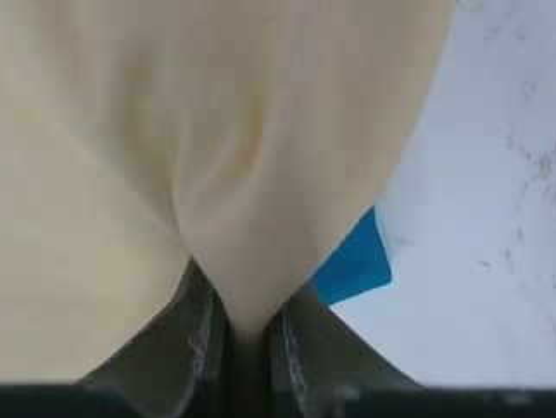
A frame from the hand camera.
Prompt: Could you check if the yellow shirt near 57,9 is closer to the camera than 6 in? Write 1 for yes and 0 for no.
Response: 0

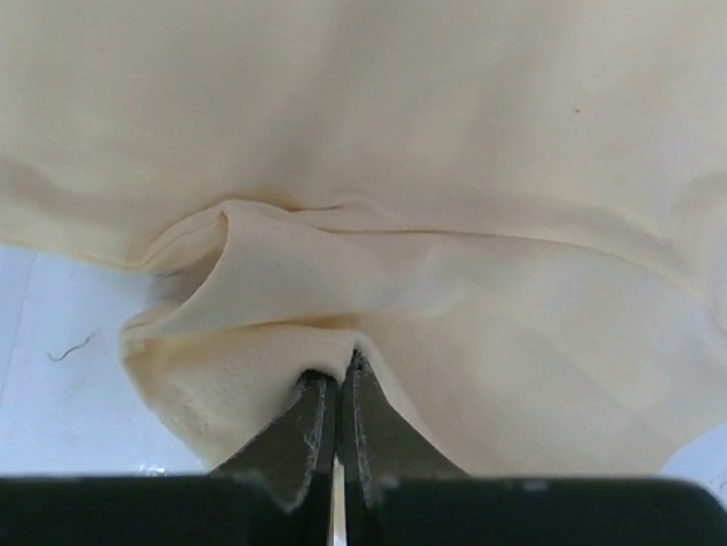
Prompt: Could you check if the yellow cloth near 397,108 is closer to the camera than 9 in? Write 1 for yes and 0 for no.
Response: 1

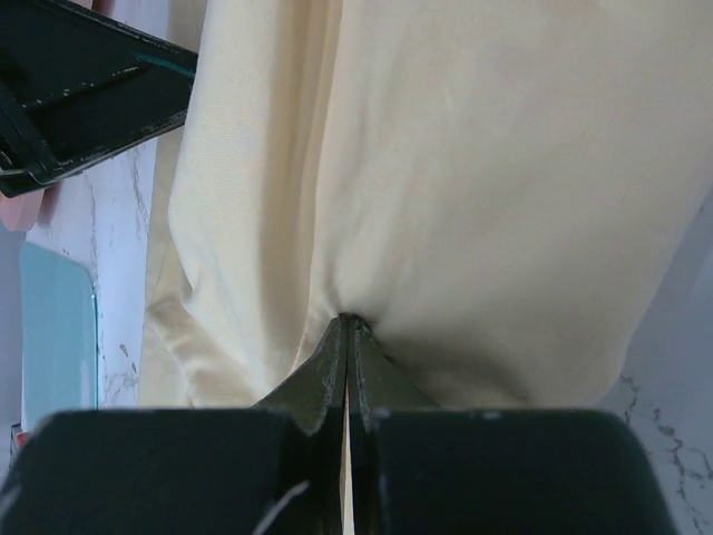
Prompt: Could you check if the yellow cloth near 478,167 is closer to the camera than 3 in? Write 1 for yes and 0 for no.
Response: 0

